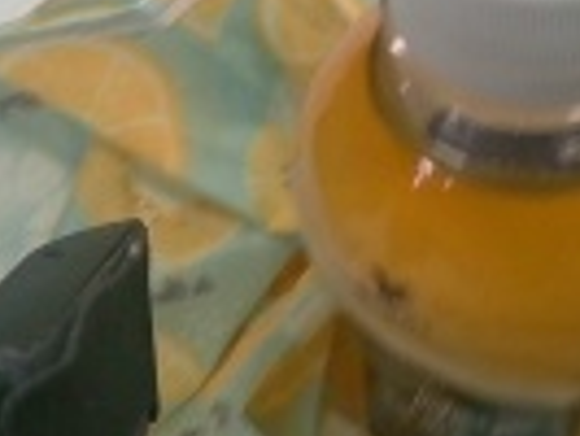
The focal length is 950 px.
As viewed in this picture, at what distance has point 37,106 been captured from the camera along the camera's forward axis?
232 millimetres

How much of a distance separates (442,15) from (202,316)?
0.459ft

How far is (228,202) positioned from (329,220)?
0.102 meters

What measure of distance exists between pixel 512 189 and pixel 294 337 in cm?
10.1

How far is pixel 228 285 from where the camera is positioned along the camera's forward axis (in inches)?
8.68

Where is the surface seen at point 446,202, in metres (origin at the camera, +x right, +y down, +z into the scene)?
(0.019, -0.002, 0.111)

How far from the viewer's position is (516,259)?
110mm

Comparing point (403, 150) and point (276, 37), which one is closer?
point (403, 150)

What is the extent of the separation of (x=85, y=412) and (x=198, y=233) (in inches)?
5.67

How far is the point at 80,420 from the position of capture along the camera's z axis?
80 mm

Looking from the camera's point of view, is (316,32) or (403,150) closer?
(403,150)

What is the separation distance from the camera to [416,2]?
9.4 cm

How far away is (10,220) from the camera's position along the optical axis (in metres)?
0.244

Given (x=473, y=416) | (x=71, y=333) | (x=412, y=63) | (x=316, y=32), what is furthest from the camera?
(x=316, y=32)

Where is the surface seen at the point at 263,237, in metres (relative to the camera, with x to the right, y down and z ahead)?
(-0.005, 0.005, 0.222)

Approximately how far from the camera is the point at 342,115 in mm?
120

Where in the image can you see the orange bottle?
(521, 167)

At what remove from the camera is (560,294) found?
11.0 cm
